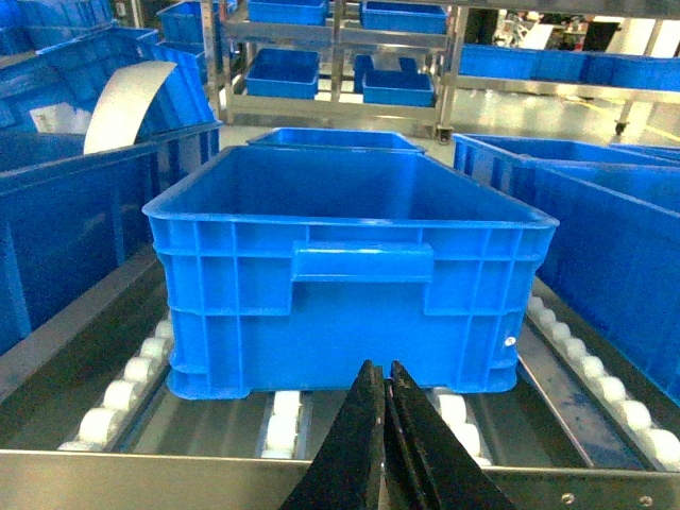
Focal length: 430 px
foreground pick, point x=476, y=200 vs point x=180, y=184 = Point x=180, y=184
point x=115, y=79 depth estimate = 0.63 m
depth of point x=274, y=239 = 0.31 m
